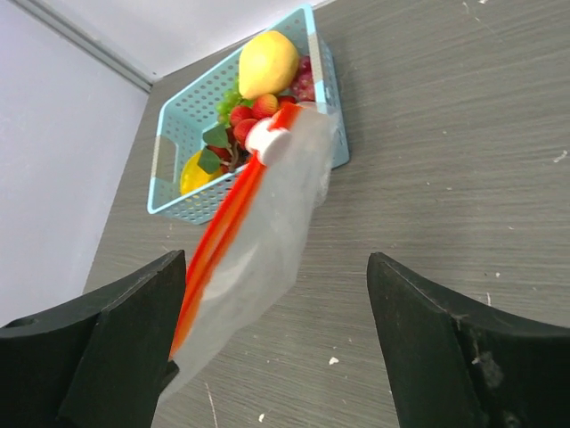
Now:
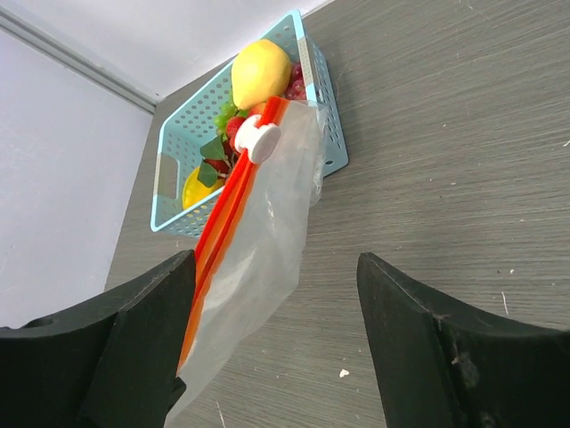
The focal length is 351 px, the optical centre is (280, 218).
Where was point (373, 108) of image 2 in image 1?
[376, 109]
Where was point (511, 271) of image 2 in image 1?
[497, 274]
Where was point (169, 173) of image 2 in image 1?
[167, 156]
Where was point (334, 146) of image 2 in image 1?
[338, 145]
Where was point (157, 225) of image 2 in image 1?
[154, 207]
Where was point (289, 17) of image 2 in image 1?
[301, 11]
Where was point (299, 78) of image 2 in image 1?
[306, 72]
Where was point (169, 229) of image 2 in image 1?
[166, 212]
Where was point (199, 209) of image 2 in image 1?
[198, 194]
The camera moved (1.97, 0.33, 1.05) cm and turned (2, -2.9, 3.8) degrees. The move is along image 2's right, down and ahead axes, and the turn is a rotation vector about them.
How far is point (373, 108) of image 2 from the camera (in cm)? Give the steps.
Same point in image 1: (376, 109)
Lens distortion: small
With the camera's turn undone = (376, 109) rotated by (-2, 2.9, -3.8) degrees = (387, 114)
Disparity in x = 387 - 373 = 14 px
Pixels from centre = 387 - 280 = 107 px
Depth = (focal length * move right - pixels from centre * move ahead) / disparity = (351 * 1.97 - 107 * 1.05) / 14 = (691.47 - 112.35) / 14 = 579.12 / 14 = 41.4 cm
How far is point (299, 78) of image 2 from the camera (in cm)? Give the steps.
Same point in image 1: (306, 72)
Lens distortion: small
With the camera's turn undone = (306, 72) rotated by (-2, 2.9, -3.8) degrees = (314, 84)
Disparity in x = 314 - 299 = 15 px
Pixels from centre = 314 - 280 = 34 px
Depth = (focal length * move right - pixels from centre * move ahead) / disparity = (351 * 1.97 - 34 * 1.05) / 15 = (691.47 - 35.7) / 15 = 655.77 / 15 = 43.7 cm
